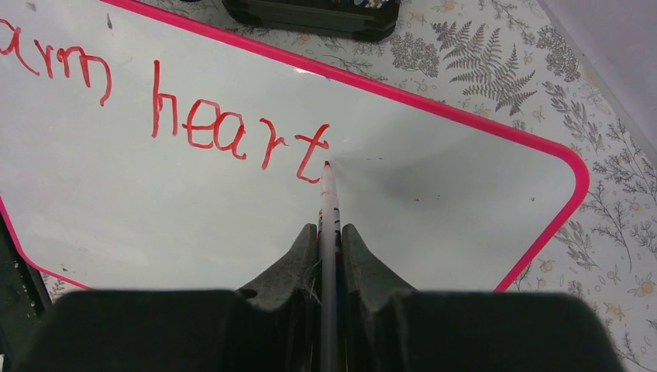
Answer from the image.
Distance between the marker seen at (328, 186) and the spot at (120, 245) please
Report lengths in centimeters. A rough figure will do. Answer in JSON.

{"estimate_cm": 23}

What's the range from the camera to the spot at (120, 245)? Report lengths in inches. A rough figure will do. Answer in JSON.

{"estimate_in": 12}

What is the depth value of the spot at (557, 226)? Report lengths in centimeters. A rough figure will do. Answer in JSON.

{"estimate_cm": 18}

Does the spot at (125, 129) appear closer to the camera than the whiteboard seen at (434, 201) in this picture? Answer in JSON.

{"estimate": false}

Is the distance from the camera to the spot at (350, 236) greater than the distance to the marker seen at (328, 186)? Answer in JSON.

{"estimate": false}

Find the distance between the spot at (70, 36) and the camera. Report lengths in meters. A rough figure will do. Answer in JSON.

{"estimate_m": 0.20}

